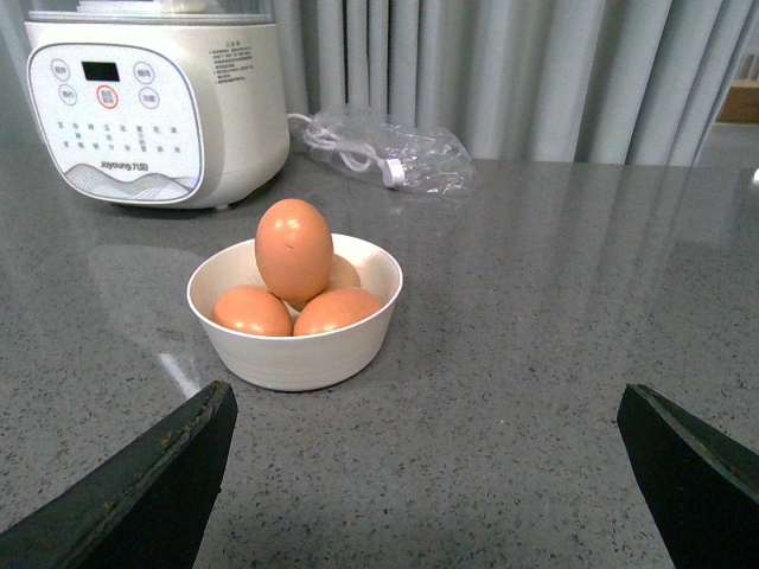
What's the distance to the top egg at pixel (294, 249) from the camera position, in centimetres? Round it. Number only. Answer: 24
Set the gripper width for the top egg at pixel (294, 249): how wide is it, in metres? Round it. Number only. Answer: 0.04
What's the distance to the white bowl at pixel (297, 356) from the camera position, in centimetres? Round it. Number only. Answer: 23
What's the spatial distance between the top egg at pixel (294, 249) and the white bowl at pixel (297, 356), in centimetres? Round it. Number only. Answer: 6
